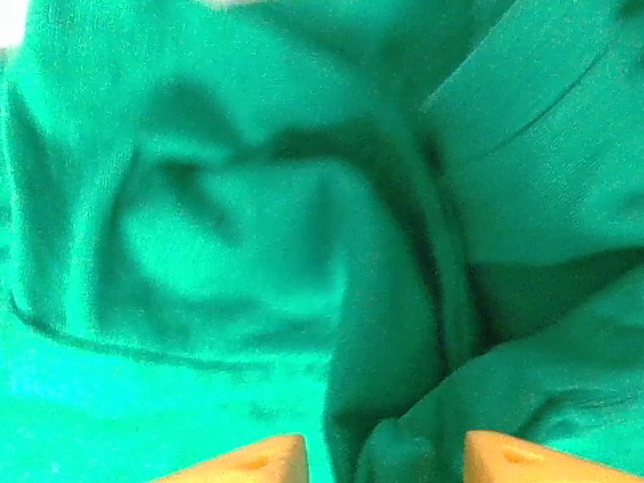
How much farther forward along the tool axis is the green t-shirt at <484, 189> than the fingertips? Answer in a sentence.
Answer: In the pointing direction, the distance still to close between the jaws and the green t-shirt at <484, 189> is 6.3 cm.
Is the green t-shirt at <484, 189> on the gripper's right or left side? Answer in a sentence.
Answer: To center on the green t-shirt at <484, 189>, the arm must translate right.
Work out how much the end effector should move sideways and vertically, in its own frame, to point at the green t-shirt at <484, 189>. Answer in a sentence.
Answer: To line the gripper up with the green t-shirt at <484, 189> in its own frame, it should move 2.7 cm to the right and 3.0 cm up.
